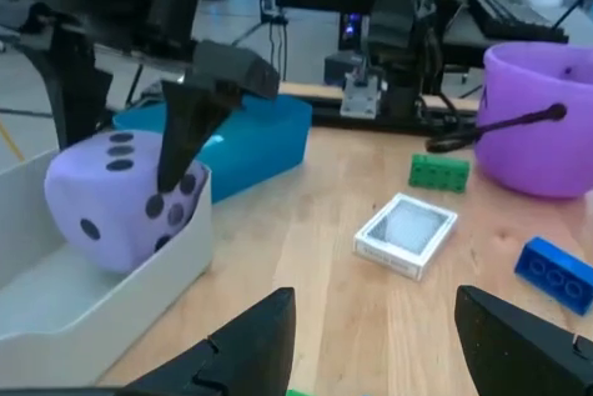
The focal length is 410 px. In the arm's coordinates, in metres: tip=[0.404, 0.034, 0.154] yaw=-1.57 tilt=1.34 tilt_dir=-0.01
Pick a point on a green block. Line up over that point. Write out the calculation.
Green block: pixel (438, 173)
Spot straight below the gripper: below the picture
Error right in the picture ≈ 0.109 m
Error up in the picture ≈ 0.330 m
Picture right, in the arm's axes = (cos(yaw), sin(yaw)) = (cos(-1.57), sin(-1.57)) = (0.001, -1.000)
Picture up, in the arm's axes = (-sin(yaw), cos(yaw)) = (1.000, 0.001)
Move = error right * picture right + error up * picture up = 0.109 * (0.001, -1.000) + 0.330 * (1.000, 0.001) = (0.330, -0.109) m
Target = tip + move = (0.404, 0.034) + (0.330, -0.109) = (0.734, -0.075) m
Length of the move = sqrt(0.330^2 + (-0.109)^2) = 0.348 m
Lined up before the move (within 0.02 m)? 0.348 >= 0.02, so no
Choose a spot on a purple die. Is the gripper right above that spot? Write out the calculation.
Purple die: pixel (116, 219)
Spot straight below the gripper: below the picture
Error right in the picture ≈ -0.149 m
Error up in the picture ≈ 0.139 m
Picture right, in the arm's axes = (cos(yaw), sin(yaw)) = (cos(-1.57), sin(-1.57)) = (0.001, -1.000)
Picture up, in the arm's axes = (-sin(yaw), cos(yaw)) = (1.000, 0.001)
Move = error right * picture right + error up * picture up = -0.149 * (0.001, -1.000) + 0.139 * (1.000, 0.001) = (0.139, 0.149) m
Target = tip + move = (0.404, 0.034) + (0.139, 0.149) = (0.543, 0.183) m
Length of the move = sqrt(0.139^2 + 0.149^2) = 0.204 m
Lined up (within 0.02 m)? 0.204 >= 0.02, so no
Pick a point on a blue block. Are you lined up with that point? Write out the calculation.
Blue block: pixel (561, 275)
Spot straight below the gripper: below the picture
Error right in the picture ≈ 0.175 m
Error up in the picture ≈ 0.167 m
Picture right, in the arm's axes = (cos(yaw), sin(yaw)) = (cos(-1.57), sin(-1.57)) = (0.001, -1.000)
Picture up, in the arm's axes = (-sin(yaw), cos(yaw)) = (1.000, 0.001)
Move = error right * picture right + error up * picture up = 0.175 * (0.001, -1.000) + 0.167 * (1.000, 0.001) = (0.167, -0.175) m
Target = tip + move = (0.404, 0.034) + (0.167, -0.175) = (0.571, -0.141) m
Length of the move = sqrt(0.167^2 + (-0.175)^2) = 0.242 m
Lined up (within 0.02 m)? 0.242 >= 0.02, so no
